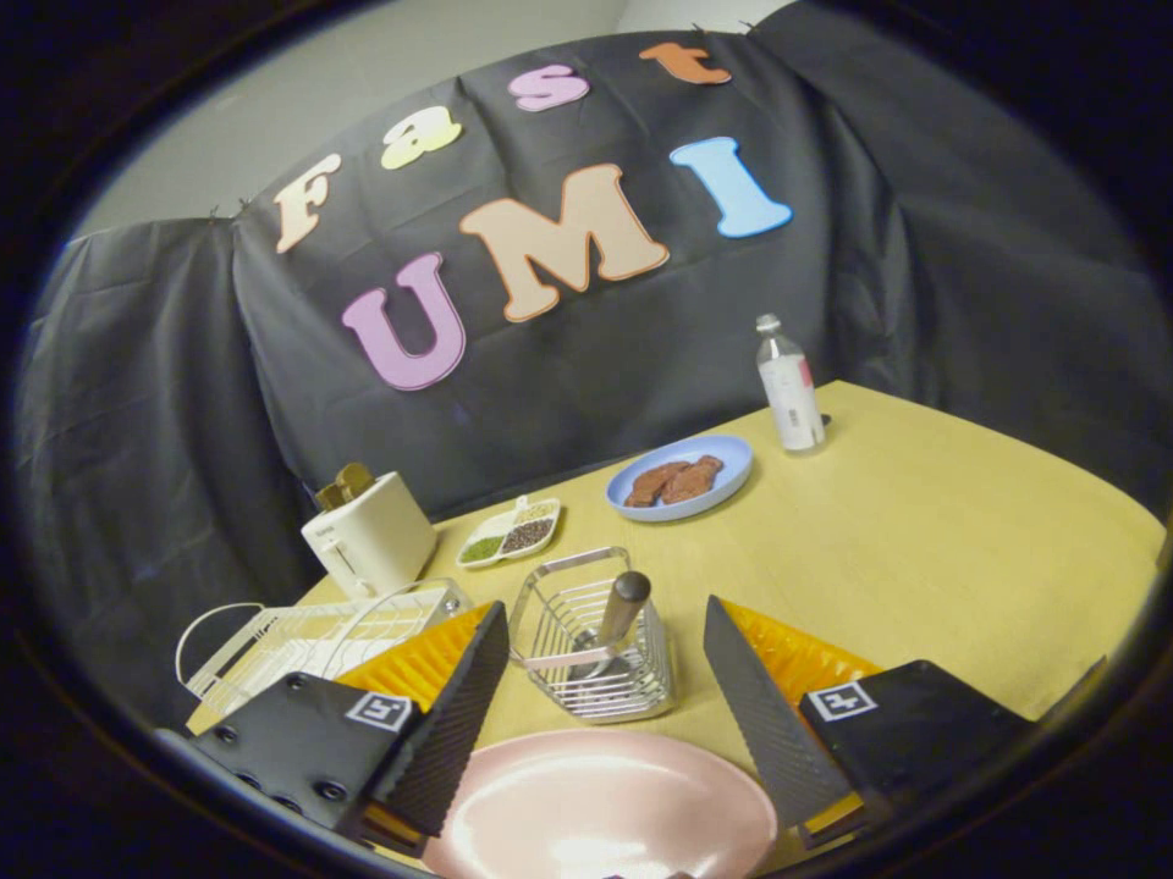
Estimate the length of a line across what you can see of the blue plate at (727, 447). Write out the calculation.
Actual size ≈ 19.9 cm
Edges: (610, 503), (751, 456)
Apparent size = √((751 - 610)² + (503 - 456)²) = 149 px
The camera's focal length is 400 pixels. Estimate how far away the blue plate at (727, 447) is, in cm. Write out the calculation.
Depth = focal length · actual size / apparent size = 400 · 19.9 / 149 = 53.4 cm
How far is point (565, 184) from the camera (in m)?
0.656
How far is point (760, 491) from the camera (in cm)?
43.9
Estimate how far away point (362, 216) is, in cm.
66.5
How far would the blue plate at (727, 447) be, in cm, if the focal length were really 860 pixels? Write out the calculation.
Depth = focal length · actual size / apparent size = 860 · 19.9 / 149 = 114.9 cm
